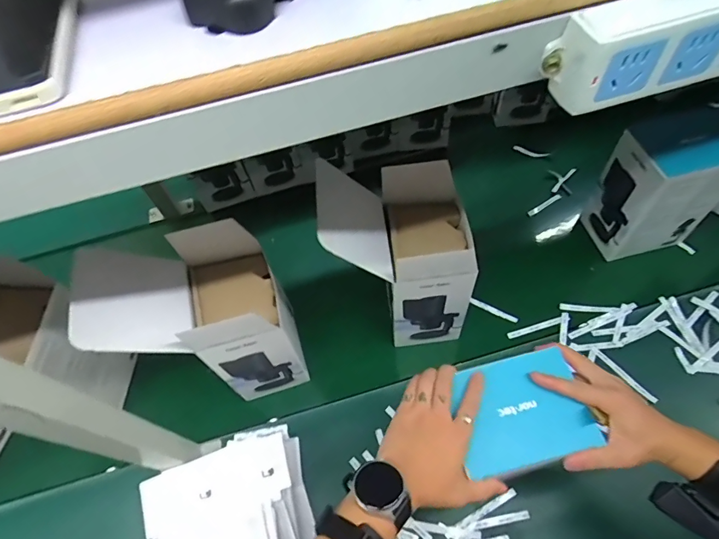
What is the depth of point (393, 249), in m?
0.59
